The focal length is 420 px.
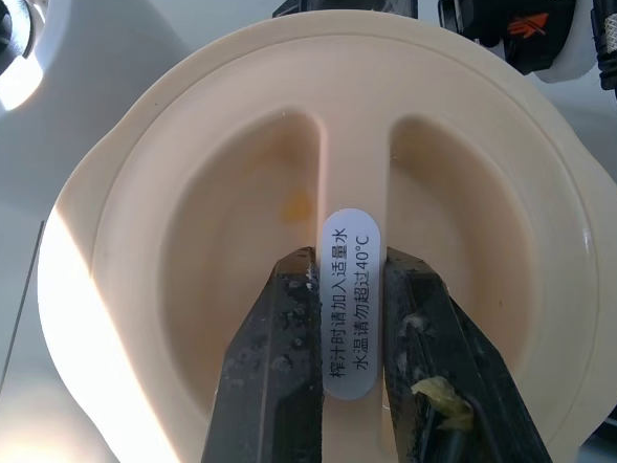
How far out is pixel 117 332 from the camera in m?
0.091

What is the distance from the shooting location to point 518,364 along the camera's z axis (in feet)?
0.322

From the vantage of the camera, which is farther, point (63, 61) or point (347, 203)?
point (63, 61)

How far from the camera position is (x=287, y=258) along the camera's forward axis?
9.3 cm

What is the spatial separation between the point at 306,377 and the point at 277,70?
0.074m

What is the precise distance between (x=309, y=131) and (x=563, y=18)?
95mm

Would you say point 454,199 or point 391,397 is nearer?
point 391,397

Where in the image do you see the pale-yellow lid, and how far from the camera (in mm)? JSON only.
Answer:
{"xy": [232, 238], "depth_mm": 111}

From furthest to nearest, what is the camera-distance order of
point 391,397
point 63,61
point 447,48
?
point 63,61, point 447,48, point 391,397

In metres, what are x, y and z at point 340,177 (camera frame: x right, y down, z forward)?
(0.007, -0.012, 0.095)

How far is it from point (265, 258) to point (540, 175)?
72 millimetres

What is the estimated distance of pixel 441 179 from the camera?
0.112 meters

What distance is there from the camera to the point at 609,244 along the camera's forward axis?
9.9 cm

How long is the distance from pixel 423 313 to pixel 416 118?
0.052 metres

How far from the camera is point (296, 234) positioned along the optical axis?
0.356 feet

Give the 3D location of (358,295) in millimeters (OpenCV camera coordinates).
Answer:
(11, 14, 88)

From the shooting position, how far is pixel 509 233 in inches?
4.06

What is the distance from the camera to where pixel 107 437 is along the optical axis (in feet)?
0.298
